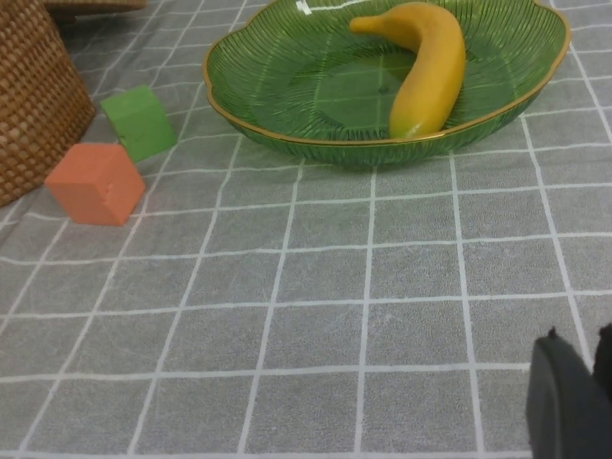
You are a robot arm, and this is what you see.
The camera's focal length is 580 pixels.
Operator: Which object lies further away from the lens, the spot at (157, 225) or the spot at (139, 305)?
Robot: As for the spot at (157, 225) and the spot at (139, 305), the farther away is the spot at (157, 225).
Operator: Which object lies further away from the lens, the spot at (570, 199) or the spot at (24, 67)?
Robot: As for the spot at (570, 199) and the spot at (24, 67), the farther away is the spot at (24, 67).
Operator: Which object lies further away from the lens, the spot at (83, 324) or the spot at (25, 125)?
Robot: As for the spot at (83, 324) and the spot at (25, 125), the farther away is the spot at (25, 125).
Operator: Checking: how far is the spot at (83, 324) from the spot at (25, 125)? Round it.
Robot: The spot at (83, 324) and the spot at (25, 125) are 16 centimeters apart.
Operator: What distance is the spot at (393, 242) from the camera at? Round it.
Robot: From the viewpoint of this photo, the spot at (393, 242) is 31 centimeters away.
